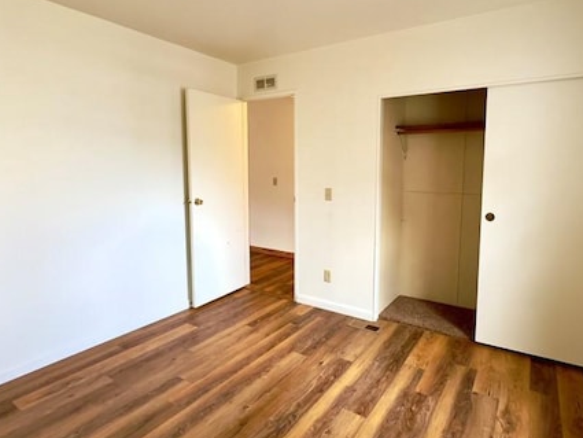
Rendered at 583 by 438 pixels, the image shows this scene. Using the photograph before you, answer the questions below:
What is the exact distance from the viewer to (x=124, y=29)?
8.92 feet

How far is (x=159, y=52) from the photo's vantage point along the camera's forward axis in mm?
2966

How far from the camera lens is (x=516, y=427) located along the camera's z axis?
5.92 feet

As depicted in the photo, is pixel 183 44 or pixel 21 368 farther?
pixel 183 44

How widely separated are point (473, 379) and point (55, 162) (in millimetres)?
3003

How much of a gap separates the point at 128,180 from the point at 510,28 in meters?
2.91

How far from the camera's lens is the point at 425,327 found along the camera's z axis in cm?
293

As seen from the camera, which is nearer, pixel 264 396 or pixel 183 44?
pixel 264 396

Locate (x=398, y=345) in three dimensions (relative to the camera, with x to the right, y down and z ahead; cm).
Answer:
(80, 93, 266)

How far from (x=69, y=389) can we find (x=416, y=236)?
2935 millimetres

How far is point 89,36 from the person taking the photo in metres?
2.53

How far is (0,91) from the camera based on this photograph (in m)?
2.17

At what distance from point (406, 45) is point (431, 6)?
1.33 feet

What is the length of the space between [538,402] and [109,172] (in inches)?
123

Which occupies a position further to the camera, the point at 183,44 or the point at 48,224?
the point at 183,44

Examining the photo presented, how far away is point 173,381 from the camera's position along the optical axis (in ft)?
7.62

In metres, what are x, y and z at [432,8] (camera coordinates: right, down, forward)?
(0.94, -1.38, 2.27)

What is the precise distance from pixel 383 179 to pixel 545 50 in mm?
1381

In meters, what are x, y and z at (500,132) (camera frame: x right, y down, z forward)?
(1.42, -0.59, 2.34)

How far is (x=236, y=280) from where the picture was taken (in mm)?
3858

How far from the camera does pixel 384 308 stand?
3293mm
